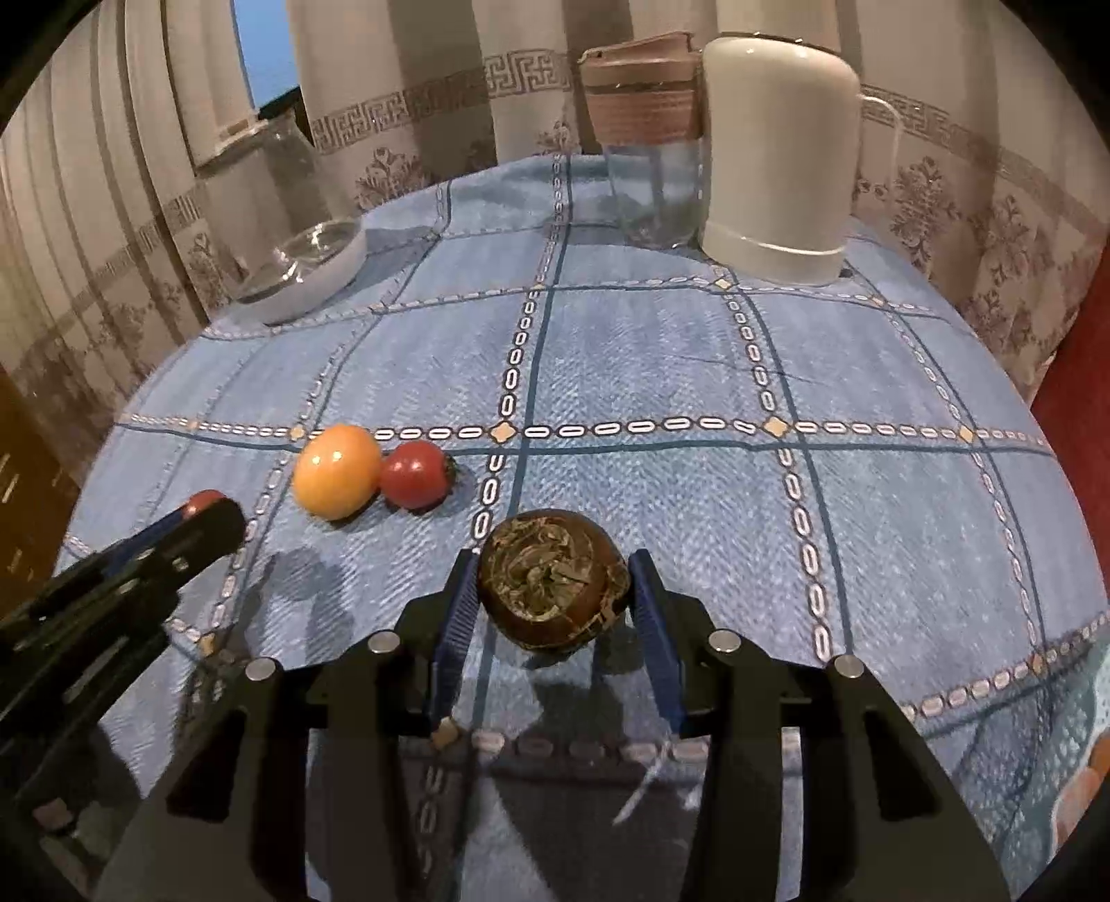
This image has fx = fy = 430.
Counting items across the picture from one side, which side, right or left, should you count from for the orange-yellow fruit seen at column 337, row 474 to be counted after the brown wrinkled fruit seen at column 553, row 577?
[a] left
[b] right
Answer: b
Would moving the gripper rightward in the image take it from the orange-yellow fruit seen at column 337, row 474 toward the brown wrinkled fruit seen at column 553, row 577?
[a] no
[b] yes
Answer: b
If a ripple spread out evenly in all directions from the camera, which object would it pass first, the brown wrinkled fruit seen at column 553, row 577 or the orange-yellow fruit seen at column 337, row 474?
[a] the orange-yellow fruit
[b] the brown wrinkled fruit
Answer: b
